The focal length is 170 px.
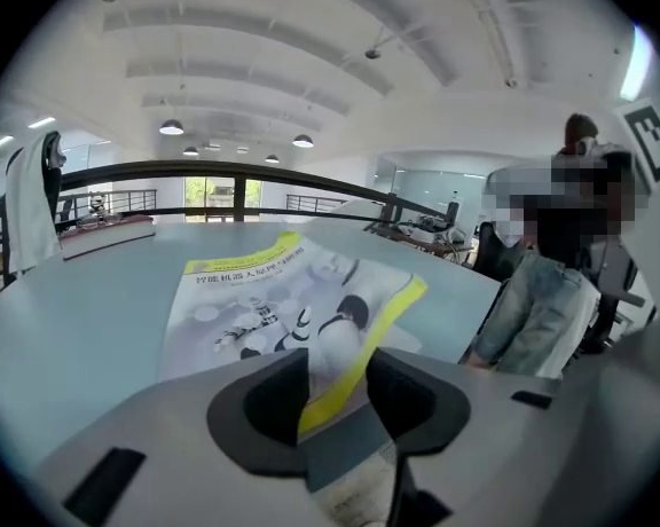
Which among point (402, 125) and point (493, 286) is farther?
point (402, 125)

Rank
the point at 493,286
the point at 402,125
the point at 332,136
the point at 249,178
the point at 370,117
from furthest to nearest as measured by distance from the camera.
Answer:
the point at 332,136
the point at 370,117
the point at 402,125
the point at 249,178
the point at 493,286

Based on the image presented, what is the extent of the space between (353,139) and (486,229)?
173.42 inches

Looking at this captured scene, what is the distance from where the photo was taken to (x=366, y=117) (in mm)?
3666

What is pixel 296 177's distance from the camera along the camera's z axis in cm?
93.5

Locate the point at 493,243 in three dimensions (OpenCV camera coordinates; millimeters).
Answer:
(1387, -181, 1119)

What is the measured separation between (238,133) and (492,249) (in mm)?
7039

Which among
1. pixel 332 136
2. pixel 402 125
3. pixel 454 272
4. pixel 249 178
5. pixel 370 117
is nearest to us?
pixel 454 272

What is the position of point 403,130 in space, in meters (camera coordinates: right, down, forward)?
(1.537, -2.877, 2.973)

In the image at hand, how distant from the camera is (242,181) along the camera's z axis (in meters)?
0.836

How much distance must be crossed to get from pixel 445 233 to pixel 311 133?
642.3cm

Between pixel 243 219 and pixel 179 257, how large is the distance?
67.8 cm

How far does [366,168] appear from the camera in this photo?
4.057 metres

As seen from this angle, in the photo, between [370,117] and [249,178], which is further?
[370,117]

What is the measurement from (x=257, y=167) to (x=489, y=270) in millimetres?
1880

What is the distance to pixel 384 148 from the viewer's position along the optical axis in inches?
137.15

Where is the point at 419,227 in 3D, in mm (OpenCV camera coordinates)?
(686, -281, 1210)

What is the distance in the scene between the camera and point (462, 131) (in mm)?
2060

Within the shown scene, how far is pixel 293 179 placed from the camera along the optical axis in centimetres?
93.7

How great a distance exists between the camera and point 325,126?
4.894m

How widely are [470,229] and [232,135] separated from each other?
7.753 meters

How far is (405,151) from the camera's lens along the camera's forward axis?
314.1cm

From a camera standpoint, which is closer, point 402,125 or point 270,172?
point 270,172
